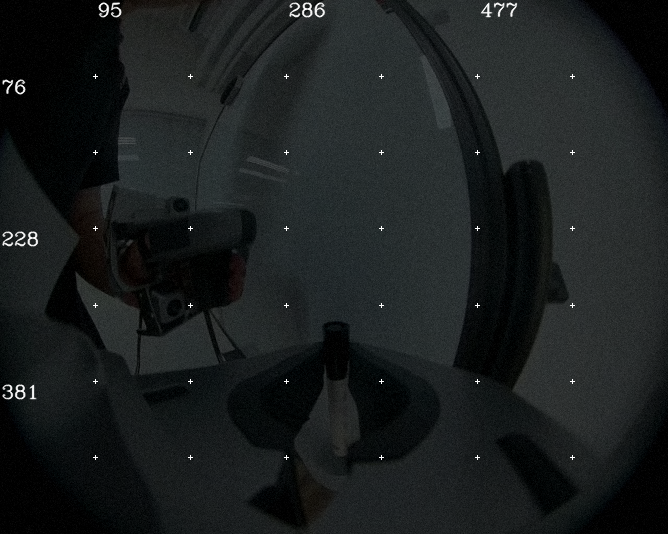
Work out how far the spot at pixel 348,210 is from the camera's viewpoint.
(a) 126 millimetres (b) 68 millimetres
a
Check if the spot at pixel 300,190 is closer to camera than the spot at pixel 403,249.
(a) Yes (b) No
b
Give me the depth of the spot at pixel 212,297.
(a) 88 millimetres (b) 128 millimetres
b
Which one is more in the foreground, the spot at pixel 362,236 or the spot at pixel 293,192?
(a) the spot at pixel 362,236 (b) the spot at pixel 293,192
a
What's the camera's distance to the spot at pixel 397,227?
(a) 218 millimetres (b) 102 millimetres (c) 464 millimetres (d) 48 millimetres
b
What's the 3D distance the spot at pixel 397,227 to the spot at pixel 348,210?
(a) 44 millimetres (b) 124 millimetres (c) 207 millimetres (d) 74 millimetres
a
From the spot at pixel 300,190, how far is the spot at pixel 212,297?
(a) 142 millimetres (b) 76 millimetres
a
